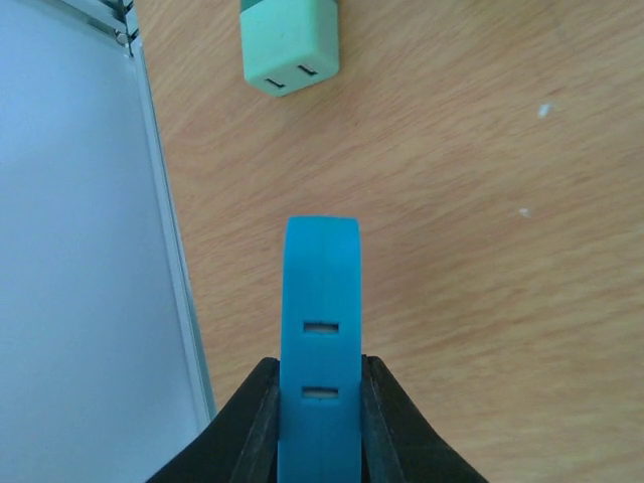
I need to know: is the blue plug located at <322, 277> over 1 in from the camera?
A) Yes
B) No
A)

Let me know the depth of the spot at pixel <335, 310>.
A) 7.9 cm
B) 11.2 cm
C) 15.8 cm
A)

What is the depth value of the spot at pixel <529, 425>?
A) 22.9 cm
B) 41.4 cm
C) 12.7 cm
C)

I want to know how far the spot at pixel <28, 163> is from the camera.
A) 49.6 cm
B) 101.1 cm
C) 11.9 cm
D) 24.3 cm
D)

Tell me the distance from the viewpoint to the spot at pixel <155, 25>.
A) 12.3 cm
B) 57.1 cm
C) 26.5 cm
C)

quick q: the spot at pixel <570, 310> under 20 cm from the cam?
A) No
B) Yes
B)

